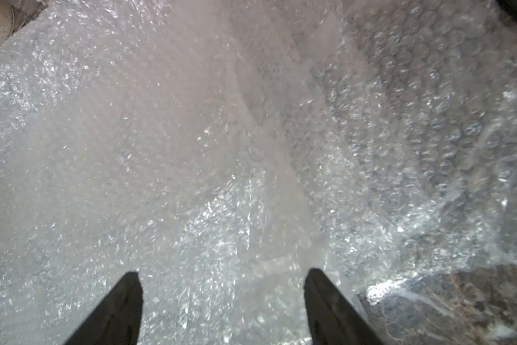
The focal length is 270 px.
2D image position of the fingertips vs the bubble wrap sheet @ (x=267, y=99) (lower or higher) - Lower.
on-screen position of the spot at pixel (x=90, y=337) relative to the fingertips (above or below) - Below.
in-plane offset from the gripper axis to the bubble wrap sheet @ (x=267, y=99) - Right by 3.2 centimeters / up by 2.0 centimeters.
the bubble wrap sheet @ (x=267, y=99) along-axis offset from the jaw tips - 12.6 centimeters.
